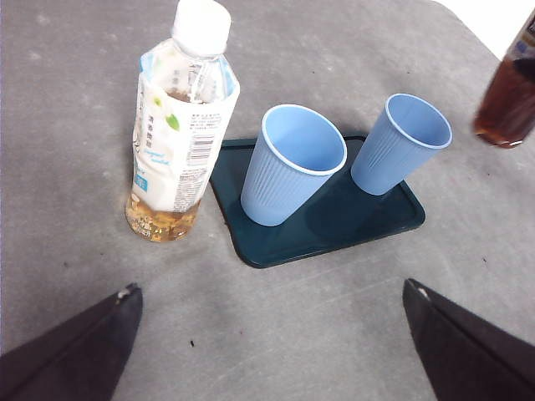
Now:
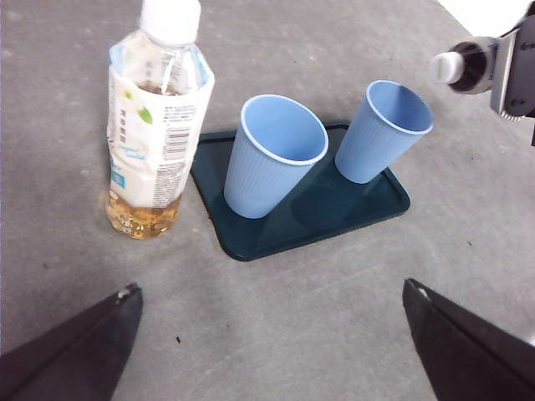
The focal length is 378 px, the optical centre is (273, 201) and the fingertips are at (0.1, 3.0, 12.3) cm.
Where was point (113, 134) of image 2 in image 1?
[140, 138]
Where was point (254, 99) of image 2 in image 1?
[275, 109]
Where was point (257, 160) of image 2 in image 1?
[276, 169]
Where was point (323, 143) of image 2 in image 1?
[342, 154]
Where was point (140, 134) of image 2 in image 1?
[166, 140]
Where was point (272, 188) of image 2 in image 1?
[289, 197]
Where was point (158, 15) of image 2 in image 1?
[190, 25]
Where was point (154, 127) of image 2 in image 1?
[180, 133]
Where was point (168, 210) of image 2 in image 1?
[187, 214]
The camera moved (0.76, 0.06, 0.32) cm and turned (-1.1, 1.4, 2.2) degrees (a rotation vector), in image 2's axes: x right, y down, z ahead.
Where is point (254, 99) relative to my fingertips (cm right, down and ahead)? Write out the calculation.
Same point in image 1: (275, 109)
Lens distortion: small
Corrected for the turn = (275, 109) rotated by (1.1, -1.4, -2.2) degrees = (262, 101)
Disparity in x = 262 - 254 = 8 px, too small to triangulate
Estimated depth ≈ 33.9 cm
Right of the camera = (x - centre x) * depth / focal length = (254 - 273) * 33.9 / 378 = -1.7 cm
Down from the camera = (y - centre y) * depth / focal length = (99 - 201) * 33.9 / 378 = -9.1 cm
From the fingertips = (right, down, depth) - fingertips = (-1.7, -9.1, 33.9) - (0.1, 3.0, 12.3) = (-1.8, -12.1, 21.6) cm
Between the fingers? no
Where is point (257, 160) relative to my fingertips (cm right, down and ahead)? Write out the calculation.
Same point in image 1: (276, 169)
Lens distortion: small
Corrected for the turn = (276, 169) rotated by (1.1, -1.4, -2.2) degrees = (265, 162)
Disparity in x = 265 - 257 = 8 px, too small to triangulate
Estimated depth ≈ 32.2 cm
Right of the camera = (x - centre x) * depth / focal length = (257 - 273) * 32.2 / 378 = -1.4 cm
Down from the camera = (y - centre y) * depth / focal length = (160 - 201) * 32.2 / 378 = -3.5 cm
From the fingertips = (right, down, depth) - fingertips = (-1.4, -3.5, 32.2) - (0.1, 3.0, 12.3) = (-1.5, -6.5, 19.9) cm
Between the fingers? no
